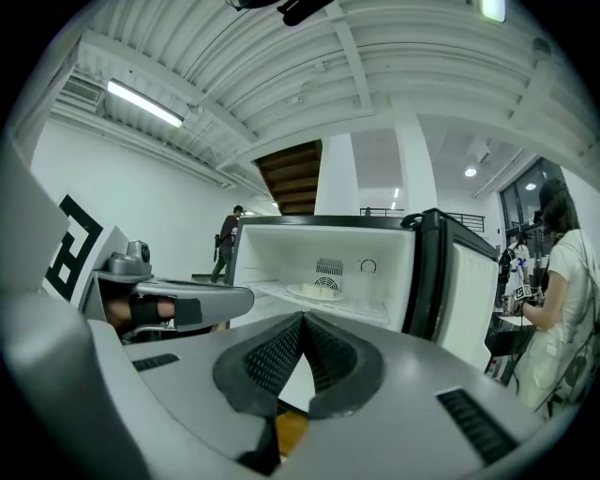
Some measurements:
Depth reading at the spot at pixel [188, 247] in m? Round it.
3.4
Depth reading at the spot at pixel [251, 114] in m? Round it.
1.9
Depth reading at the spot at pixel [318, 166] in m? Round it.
2.6
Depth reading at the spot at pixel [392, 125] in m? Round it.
1.4
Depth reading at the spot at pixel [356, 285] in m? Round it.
0.4
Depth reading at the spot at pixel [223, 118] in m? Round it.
1.8
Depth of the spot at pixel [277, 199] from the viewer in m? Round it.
3.6
